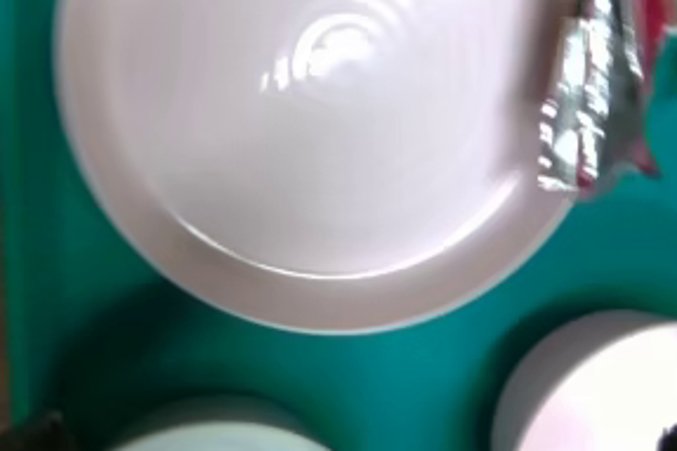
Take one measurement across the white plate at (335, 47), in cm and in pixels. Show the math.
Actual span ≈ 16.3 cm
Edges: (60, 41), (539, 53)
Apparent span = sqrt((539 - 60)^2 + (53 - 41)^2) = 479 px
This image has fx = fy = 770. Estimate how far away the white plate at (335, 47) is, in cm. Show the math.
Depth = focal length * actual span / apparent span = 770 * 16.3 / 479 = 26.2 cm
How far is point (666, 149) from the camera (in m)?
0.304
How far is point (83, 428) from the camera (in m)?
0.277
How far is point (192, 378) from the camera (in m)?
0.282
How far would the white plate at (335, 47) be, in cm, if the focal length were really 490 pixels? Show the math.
Depth = focal length * actual span / apparent span = 490 * 16.3 / 479 = 16.7 cm
